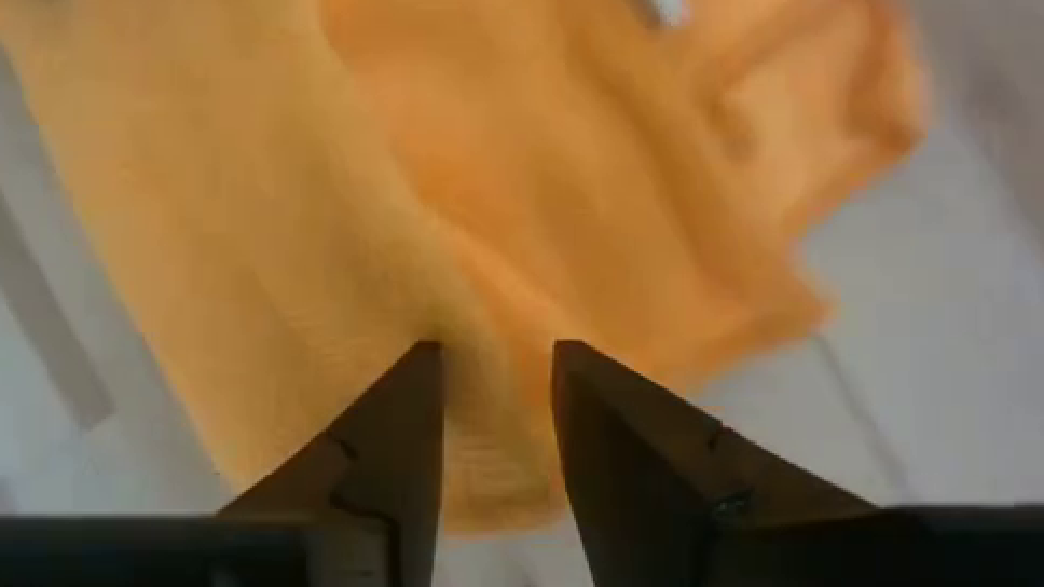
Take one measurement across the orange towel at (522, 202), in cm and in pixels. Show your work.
Real size ≈ 15.3 cm
Edge pixels: (32, 105), (787, 255)
Size in pixels = √((787 - 32)² + (255 - 105)²) = 770 px
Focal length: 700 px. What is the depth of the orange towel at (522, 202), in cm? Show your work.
Depth = focal length × real size / size in pixels = 700 × 15.3 / 770 = 13.9 cm
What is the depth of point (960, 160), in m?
0.14
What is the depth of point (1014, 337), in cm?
13.7
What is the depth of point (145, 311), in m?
0.14
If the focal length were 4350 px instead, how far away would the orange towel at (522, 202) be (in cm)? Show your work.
Depth = focal length × real size / size in pixels = 4350 × 15.3 / 770 = 86.4 cm
